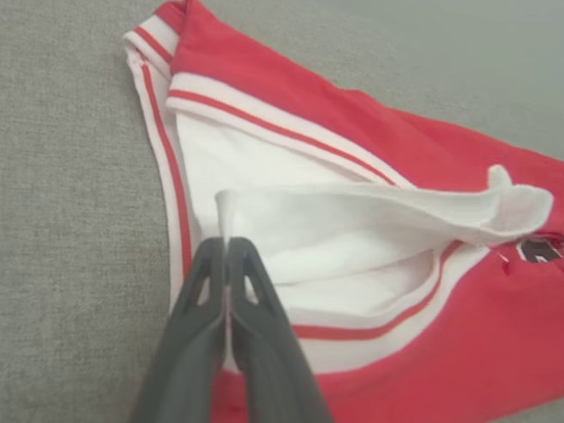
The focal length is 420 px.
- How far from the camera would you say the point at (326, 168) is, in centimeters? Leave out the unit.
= 19.2
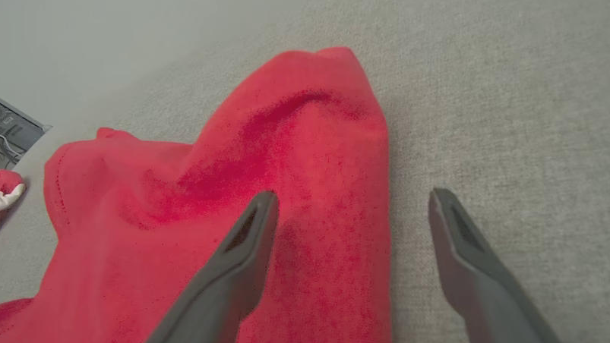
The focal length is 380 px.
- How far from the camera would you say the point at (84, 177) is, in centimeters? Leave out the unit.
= 20.0
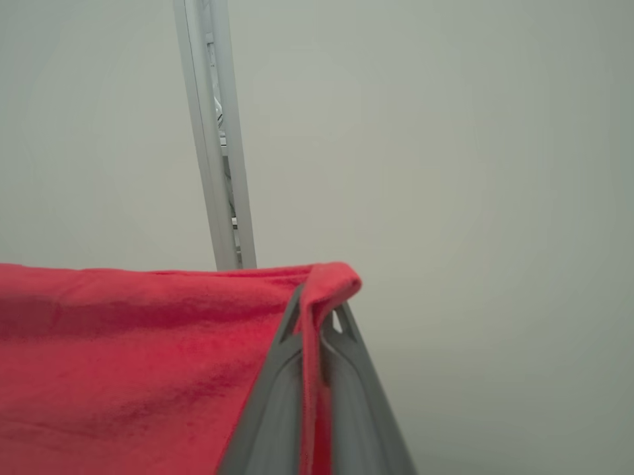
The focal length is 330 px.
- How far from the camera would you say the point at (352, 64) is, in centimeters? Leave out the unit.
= 40.5
